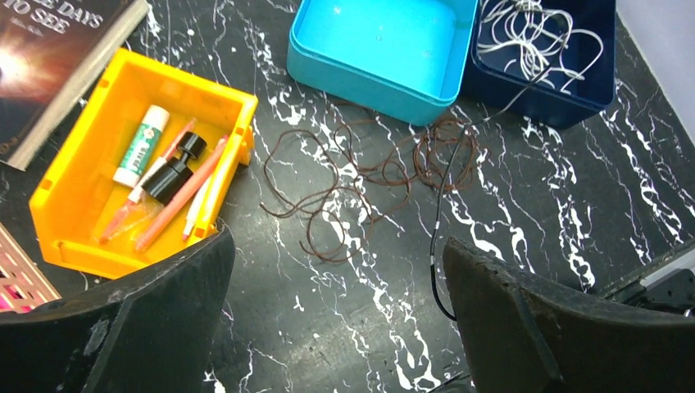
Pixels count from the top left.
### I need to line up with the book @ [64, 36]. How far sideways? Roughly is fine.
268 millimetres to the left.

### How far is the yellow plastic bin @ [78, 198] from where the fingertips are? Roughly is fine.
252 millimetres.

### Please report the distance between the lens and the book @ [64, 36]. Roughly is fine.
342 millimetres.

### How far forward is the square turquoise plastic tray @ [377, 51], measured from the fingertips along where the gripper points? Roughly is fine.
327 millimetres.

